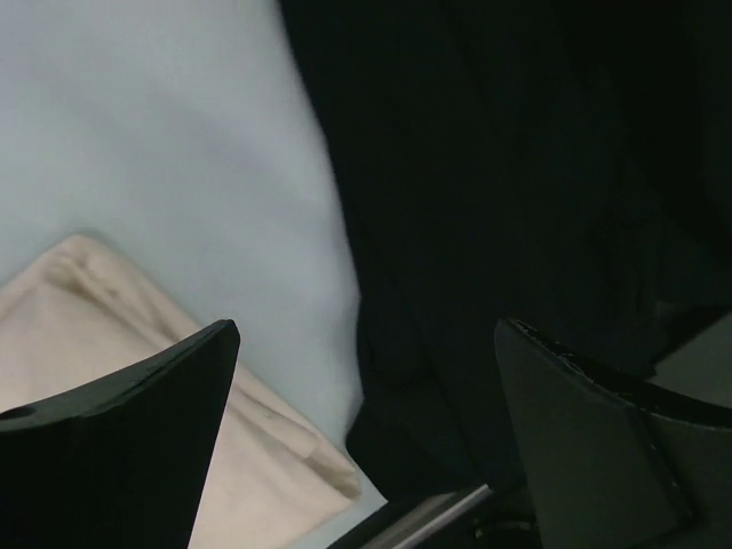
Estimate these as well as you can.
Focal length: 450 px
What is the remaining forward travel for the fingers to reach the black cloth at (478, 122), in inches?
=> 4.2 in
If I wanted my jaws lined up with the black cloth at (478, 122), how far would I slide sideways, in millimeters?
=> 53 mm to the right
